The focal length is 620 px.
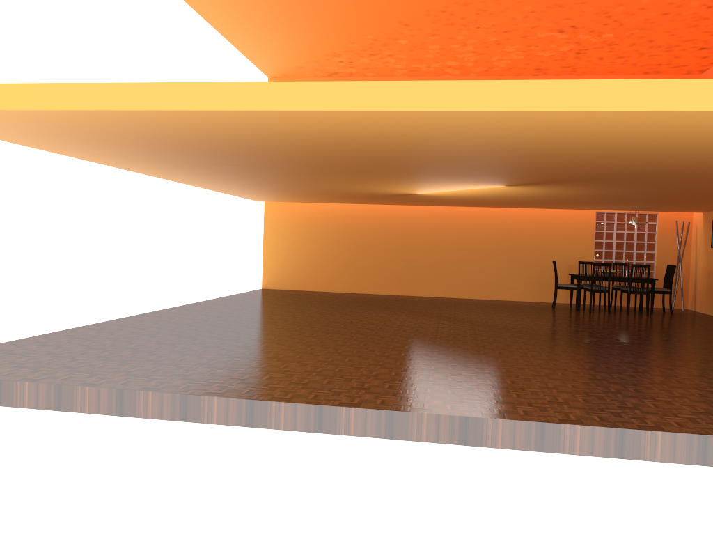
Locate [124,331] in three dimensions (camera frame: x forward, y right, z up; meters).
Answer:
(6.14, -2.31, -0.64)

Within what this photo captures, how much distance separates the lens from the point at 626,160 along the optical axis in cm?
505

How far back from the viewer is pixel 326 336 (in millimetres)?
6345

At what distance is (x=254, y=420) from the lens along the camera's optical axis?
3.69m

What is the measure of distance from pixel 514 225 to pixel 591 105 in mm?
8415

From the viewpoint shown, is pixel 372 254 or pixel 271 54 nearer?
pixel 271 54

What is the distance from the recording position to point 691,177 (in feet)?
19.6

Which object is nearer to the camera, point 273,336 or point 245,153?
point 245,153

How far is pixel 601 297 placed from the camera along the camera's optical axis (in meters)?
11.4

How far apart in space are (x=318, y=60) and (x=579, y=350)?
7.27 metres

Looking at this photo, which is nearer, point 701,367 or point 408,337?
point 701,367

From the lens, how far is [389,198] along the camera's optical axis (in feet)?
33.0

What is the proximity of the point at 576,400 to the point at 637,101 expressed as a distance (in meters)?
1.87

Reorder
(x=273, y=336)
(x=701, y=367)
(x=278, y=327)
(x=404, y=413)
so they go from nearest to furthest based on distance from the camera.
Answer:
(x=404, y=413)
(x=701, y=367)
(x=273, y=336)
(x=278, y=327)

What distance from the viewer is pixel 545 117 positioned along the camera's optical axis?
11.6ft

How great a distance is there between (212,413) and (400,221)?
8.55 metres

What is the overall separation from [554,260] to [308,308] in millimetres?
5129

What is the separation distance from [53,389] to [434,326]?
455 cm

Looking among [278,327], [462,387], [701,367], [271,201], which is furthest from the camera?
[271,201]

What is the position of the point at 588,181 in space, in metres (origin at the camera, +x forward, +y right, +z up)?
(6.62, 2.49, 0.92)

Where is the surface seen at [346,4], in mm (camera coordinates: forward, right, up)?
(8366, -137, 3561)

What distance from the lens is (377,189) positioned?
8.40 metres

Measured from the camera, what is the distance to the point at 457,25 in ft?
29.5
